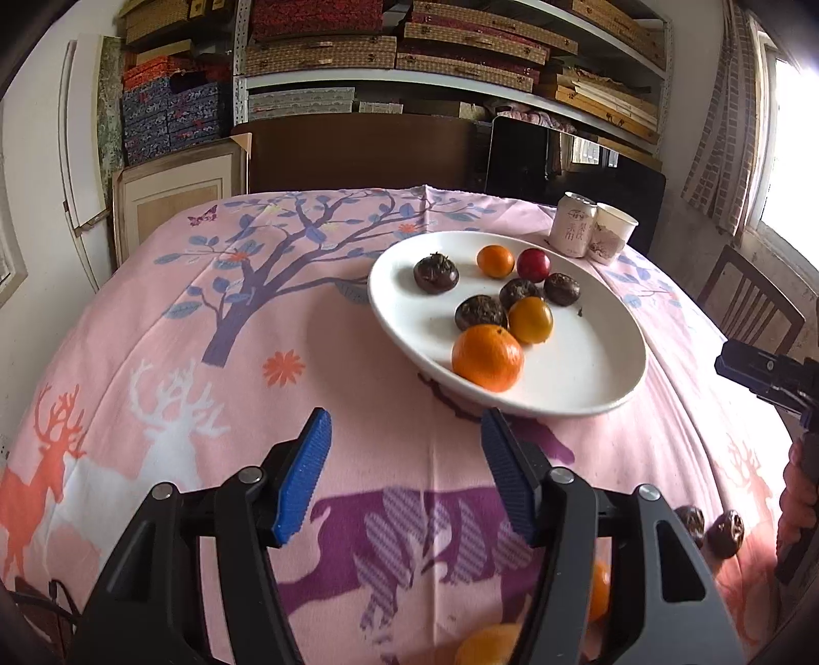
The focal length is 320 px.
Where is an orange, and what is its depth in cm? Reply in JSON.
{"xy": [487, 356], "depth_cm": 17.9}
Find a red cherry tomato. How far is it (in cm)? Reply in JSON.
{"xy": [533, 262], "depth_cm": 30.7}
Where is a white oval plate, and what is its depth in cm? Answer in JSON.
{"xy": [589, 366], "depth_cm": 23.5}
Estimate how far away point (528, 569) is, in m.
0.124
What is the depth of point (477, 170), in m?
1.035
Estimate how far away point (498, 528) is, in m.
0.143
